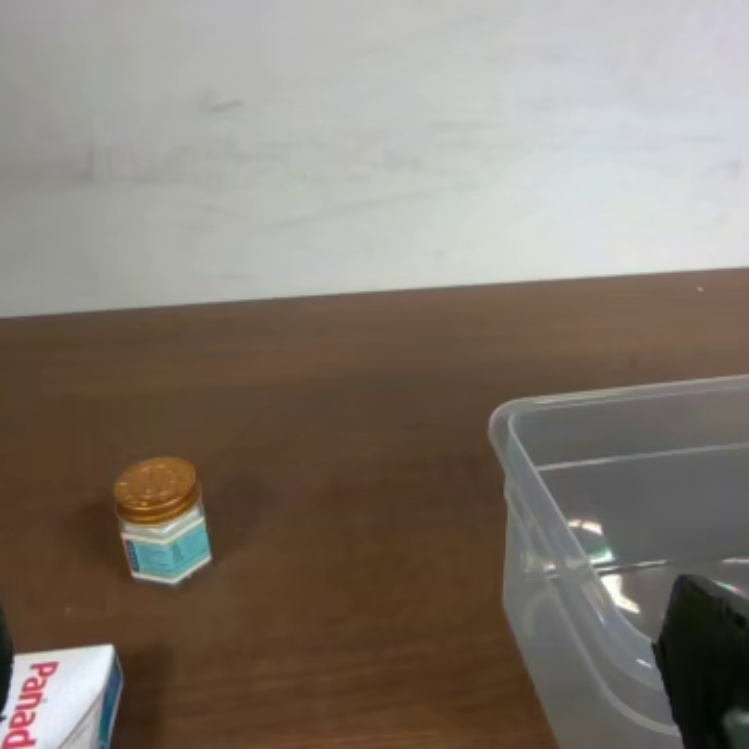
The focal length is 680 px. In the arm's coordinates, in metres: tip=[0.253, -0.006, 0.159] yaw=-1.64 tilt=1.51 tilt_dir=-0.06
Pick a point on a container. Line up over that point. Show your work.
Container: pixel (743, 479)
Where the gripper would land: below the picture
Offset right in the picture: about 0.177 m
Offset up in the picture: about 0.176 m
Picture right, in the arm's axes = (cos(yaw), sin(yaw)) = (cos(-1.64), sin(-1.64)) = (-0.069, -0.998)
Picture up, in the arm's axes = (-sin(yaw), cos(yaw)) = (0.998, -0.069)
Move = offset right * picture right + offset up * picture up = 0.177 * (-0.069, -0.998) + 0.176 * (0.998, -0.069) = (0.163, -0.189) m
Target = tip + move = (0.253, -0.006) + (0.163, -0.189) = (0.416, -0.195) m
Distance to move = sqrt(0.163^2 + (-0.189)^2) = 0.250 m
Lined up already (within 0.02 m)? 0.250 >= 0.02, so no
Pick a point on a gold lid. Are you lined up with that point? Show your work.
Gold lid: pixel (157, 489)
Where the gripper would land: below the picture
Offset right in the picture: about -0.088 m
Offset up in the picture: about 0.177 m
Picture right, in the arm's axes = (cos(yaw), sin(yaw)) = (cos(-1.64), sin(-1.64)) = (-0.069, -0.998)
Picture up, in the arm's axes = (-sin(yaw), cos(yaw)) = (0.998, -0.069)
Move = offset right * picture right + offset up * picture up = -0.088 * (-0.069, -0.998) + 0.177 * (0.998, -0.069) = (0.183, 0.076) m
Target = tip + move = (0.253, -0.006) + (0.183, 0.076) = (0.436, 0.070) m
Distance to move = sqrt(0.183^2 + 0.076^2) = 0.198 m
Lined up (within 0.02 m)? 0.198 >= 0.02, so no
